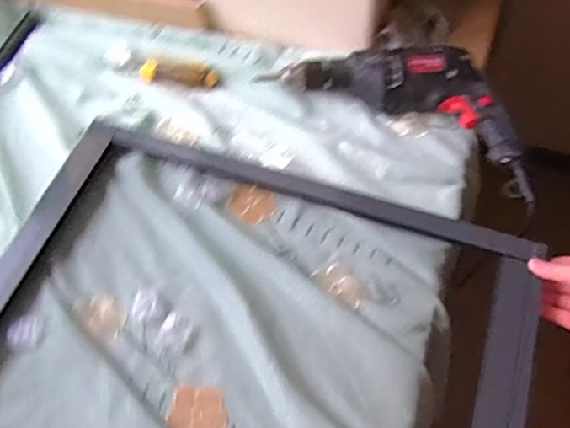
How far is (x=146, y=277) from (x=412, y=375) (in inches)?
12.24

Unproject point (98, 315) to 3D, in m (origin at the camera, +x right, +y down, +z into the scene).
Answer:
(-0.206, 0.112, 0.606)

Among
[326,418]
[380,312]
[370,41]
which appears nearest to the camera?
[326,418]

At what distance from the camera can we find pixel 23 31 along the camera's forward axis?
2.723ft

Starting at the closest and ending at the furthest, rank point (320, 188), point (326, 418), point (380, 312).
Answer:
point (326, 418)
point (380, 312)
point (320, 188)

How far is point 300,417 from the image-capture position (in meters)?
0.537

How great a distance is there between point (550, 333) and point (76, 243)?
0.586 m

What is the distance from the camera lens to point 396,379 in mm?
551

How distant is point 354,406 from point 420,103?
1.283ft

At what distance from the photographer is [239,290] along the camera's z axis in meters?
0.603

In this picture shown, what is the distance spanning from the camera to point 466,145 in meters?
0.694

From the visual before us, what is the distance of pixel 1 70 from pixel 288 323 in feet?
1.901

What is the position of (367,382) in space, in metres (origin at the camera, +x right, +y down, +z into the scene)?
(0.084, 0.171, 0.555)

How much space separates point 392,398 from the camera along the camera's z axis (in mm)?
542

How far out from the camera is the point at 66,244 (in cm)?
64.6

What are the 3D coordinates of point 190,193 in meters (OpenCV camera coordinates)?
(-0.114, -0.025, 0.662)

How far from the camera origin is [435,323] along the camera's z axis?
1.932 feet

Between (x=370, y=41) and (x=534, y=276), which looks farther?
(x=370, y=41)

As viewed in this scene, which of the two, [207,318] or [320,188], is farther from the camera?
[320,188]

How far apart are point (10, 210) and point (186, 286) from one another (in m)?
0.262

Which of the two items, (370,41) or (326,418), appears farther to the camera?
(370,41)

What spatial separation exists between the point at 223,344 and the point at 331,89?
363mm

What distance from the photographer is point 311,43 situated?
2.584 feet
